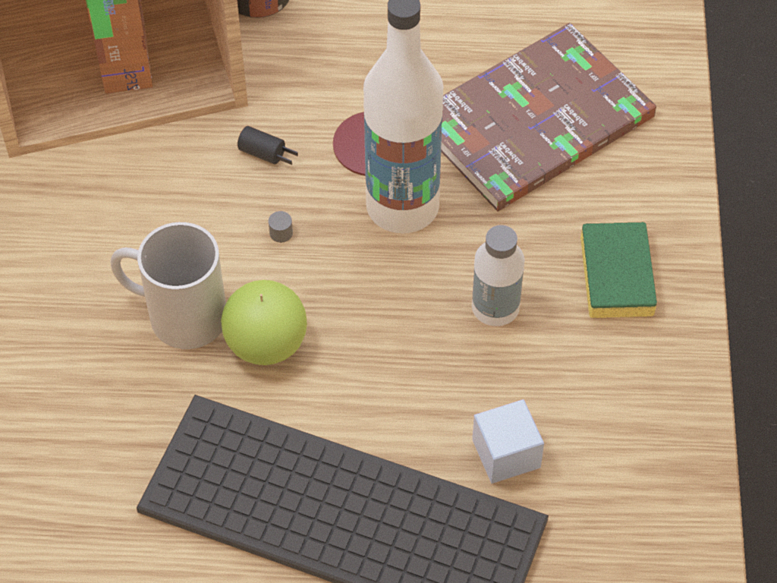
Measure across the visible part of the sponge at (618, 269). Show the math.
Physical span: about 6.9 cm
Edge pixels: (584, 273), (652, 266)
Span in the image = sqrt((652 - 584)^2 + (273 - 266)^2) = 68 px
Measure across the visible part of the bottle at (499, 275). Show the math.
Physical span: about 4.7 cm
Edge pixels: (473, 273), (522, 277)
Span in the image = sqrt((522 - 473)^2 + (277 - 273)^2) = 49 px
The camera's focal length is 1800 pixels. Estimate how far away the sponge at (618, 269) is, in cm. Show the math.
Distance from the camera = focal length * physical span / span in the image = 1800 * 6.9 / 68 = 182.6 cm
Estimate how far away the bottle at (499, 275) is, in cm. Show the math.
Distance from the camera = focal length * physical span / span in the image = 1800 * 4.7 / 49 = 172.7 cm
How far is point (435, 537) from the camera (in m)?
1.636
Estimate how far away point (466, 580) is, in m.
1.612
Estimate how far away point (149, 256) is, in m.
1.730
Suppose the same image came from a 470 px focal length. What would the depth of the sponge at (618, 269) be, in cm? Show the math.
Distance from the camera = focal length * physical span / span in the image = 470 * 6.9 / 68 = 47.7 cm
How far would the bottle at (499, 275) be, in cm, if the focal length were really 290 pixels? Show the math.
Distance from the camera = focal length * physical span / span in the image = 290 * 4.7 / 49 = 27.8 cm
